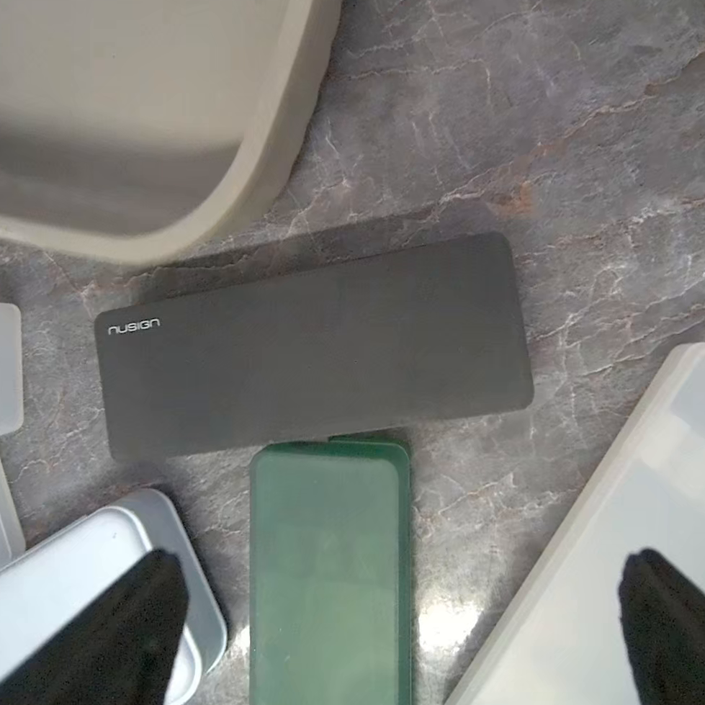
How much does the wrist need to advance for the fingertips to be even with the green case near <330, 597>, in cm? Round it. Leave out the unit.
7
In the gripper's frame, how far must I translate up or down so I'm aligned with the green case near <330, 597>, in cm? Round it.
down by 10
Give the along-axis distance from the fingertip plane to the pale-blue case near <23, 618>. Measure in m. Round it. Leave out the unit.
0.08
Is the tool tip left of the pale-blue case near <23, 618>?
nope
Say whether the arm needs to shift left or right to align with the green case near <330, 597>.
left
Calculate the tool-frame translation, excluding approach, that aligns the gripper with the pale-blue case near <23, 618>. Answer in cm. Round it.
left by 17 and down by 13
